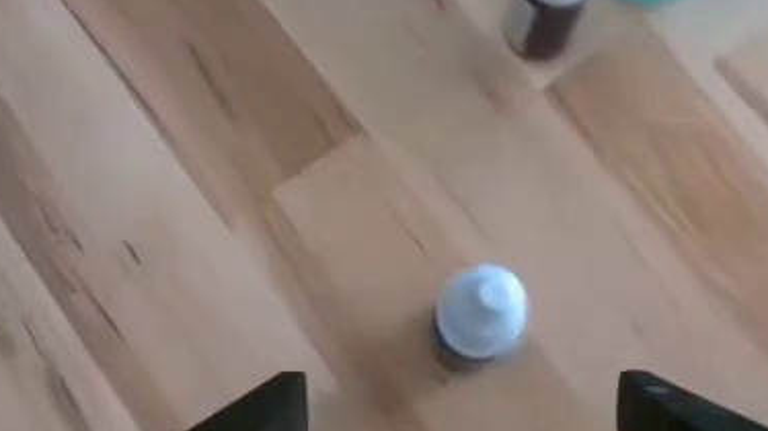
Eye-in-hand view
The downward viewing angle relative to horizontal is 71 degrees.
